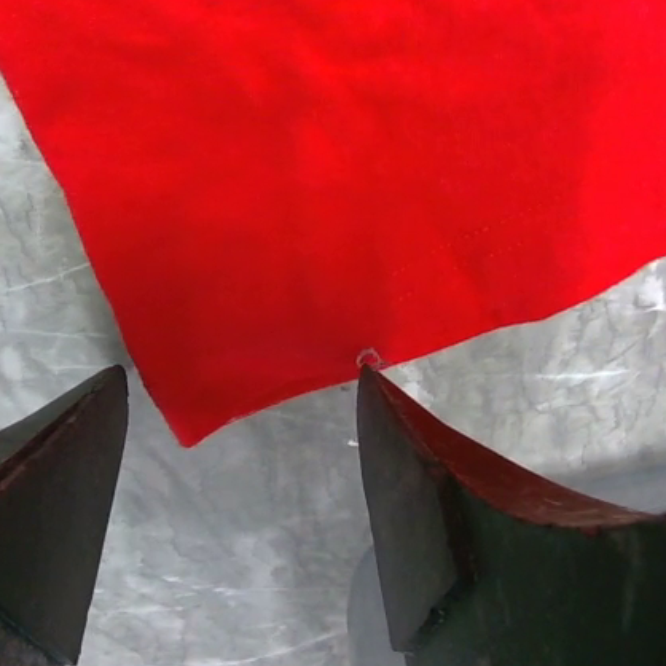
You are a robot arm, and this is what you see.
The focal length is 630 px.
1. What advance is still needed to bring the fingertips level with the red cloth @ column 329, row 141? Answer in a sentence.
To be level with the red cloth @ column 329, row 141, the gripper must still advance 2.5 cm.
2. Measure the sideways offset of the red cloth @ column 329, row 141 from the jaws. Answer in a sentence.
Lining my fingers up with the red cloth @ column 329, row 141 takes a sideways move of 1.9 cm to the right.
